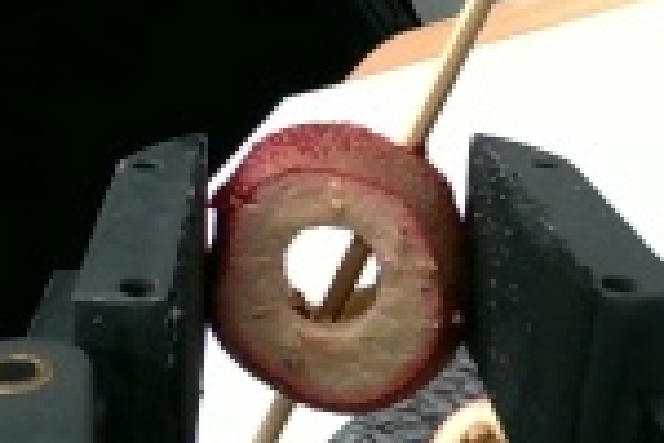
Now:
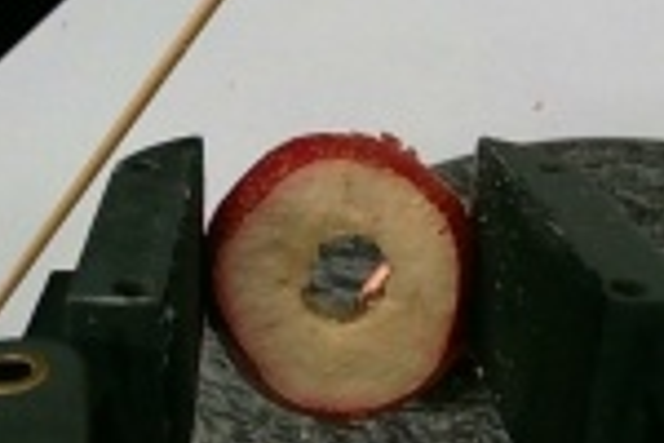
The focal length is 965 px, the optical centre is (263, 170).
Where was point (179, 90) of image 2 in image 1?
hidden
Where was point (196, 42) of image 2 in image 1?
hidden
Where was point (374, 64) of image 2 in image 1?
hidden
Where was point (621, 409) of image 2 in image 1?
on the gripper
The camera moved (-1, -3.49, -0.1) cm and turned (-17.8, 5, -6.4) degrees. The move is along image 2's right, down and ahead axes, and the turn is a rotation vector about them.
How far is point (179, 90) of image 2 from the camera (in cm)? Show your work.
Same point in image 1: hidden, so can't triangulate
Depth by eye ≈ 42.8 cm
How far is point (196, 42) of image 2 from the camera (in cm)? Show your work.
Same point in image 1: hidden, so can't triangulate
Depth by eye ≈ 45.5 cm
